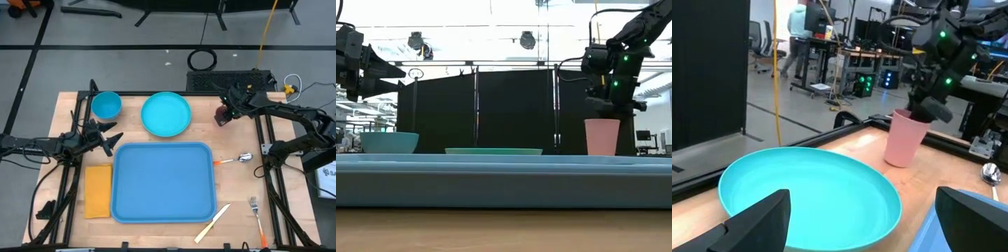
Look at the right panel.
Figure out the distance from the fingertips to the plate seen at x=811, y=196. 305 mm
